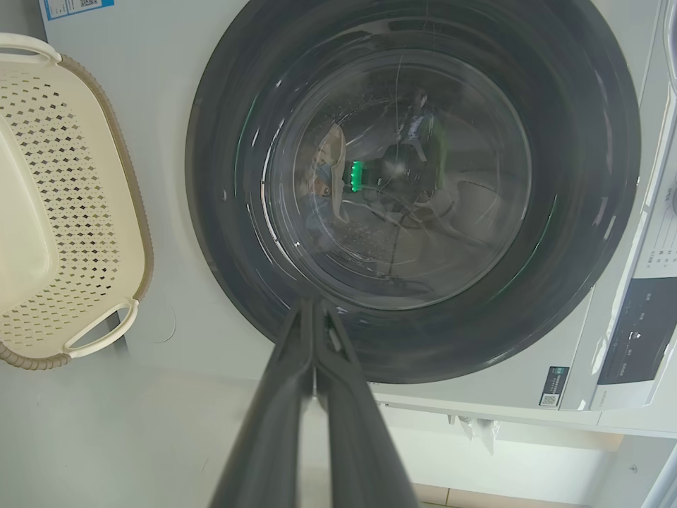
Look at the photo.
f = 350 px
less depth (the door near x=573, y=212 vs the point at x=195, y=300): the door near x=573, y=212
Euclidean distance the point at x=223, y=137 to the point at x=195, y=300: 22 centimeters
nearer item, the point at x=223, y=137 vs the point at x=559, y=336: the point at x=223, y=137
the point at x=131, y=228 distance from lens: 38 centimeters
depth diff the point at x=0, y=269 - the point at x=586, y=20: 8 centimeters
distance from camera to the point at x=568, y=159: 31 centimeters
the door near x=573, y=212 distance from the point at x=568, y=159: 5 centimeters
